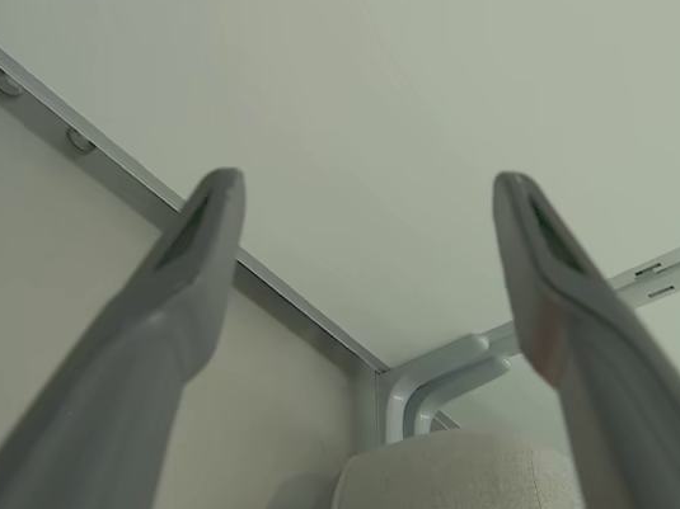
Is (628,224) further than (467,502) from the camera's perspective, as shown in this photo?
Yes

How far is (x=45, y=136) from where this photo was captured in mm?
716

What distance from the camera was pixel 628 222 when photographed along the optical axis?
75.9cm

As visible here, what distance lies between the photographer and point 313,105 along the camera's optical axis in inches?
25.35

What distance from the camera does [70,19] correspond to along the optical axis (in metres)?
0.575

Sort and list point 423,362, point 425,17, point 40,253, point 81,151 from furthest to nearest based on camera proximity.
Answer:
point 423,362 > point 81,151 > point 40,253 > point 425,17

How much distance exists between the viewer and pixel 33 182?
68.0 cm

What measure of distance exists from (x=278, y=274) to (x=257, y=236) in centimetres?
7.5

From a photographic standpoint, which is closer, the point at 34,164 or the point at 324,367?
the point at 34,164

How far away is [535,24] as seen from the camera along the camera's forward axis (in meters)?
0.571

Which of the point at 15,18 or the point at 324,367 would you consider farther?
the point at 324,367

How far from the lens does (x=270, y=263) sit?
819 mm

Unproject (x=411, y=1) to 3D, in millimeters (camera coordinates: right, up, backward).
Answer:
(68, 239, -556)

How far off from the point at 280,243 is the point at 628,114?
17.12 inches

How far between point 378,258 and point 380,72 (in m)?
0.271

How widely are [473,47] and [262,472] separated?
555 millimetres

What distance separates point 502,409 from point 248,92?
70.3cm

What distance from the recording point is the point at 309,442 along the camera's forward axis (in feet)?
2.910

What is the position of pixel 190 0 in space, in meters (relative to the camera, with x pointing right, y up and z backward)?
(-0.142, 0.240, -0.559)

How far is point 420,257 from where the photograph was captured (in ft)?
2.643

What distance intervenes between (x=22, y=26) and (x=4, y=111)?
13.4 centimetres

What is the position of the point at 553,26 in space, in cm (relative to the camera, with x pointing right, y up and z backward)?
(20.8, 22.1, -57.1)

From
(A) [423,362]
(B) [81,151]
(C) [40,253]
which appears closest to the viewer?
(C) [40,253]
